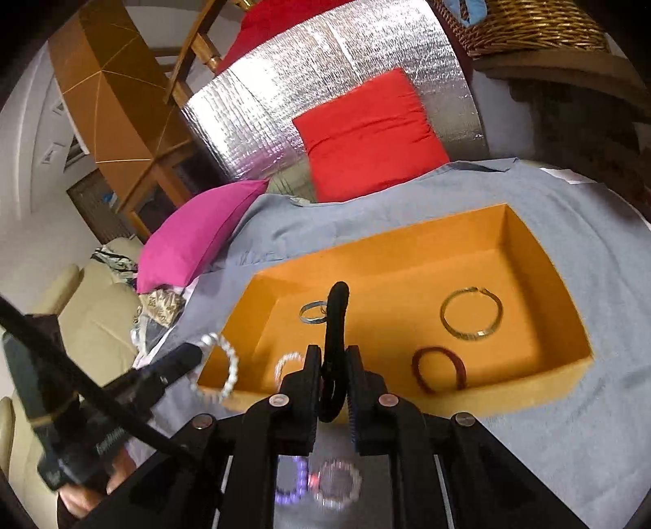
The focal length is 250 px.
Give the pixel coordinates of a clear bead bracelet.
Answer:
[339,484]

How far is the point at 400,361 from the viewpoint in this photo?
0.220m

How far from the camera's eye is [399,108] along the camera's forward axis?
1.836 ft

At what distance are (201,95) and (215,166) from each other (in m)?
0.325

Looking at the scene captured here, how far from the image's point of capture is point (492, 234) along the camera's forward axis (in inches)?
9.67

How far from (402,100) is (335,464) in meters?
0.813

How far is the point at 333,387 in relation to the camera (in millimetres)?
113

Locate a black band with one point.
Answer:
[335,321]

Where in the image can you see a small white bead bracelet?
(285, 359)

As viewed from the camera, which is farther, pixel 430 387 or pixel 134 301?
pixel 134 301

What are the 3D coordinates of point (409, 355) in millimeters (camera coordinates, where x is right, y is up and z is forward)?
(74, -64, 220)

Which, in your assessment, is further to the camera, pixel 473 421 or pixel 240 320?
pixel 240 320

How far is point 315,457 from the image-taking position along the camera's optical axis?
0.190m

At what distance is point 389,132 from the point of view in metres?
0.581

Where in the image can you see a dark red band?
(440, 368)

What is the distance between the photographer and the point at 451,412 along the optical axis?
14.1 centimetres

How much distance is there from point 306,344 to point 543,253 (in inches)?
10.85

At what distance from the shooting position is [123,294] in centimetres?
69.6

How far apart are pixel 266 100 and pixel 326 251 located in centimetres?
74.1

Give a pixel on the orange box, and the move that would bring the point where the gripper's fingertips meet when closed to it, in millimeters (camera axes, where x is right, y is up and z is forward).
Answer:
(541, 285), offset (187, 38, 35)

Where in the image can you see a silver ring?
(313, 313)

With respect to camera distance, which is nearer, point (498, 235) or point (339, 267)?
point (498, 235)

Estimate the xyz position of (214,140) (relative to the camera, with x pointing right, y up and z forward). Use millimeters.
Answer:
(-464, 588, 800)
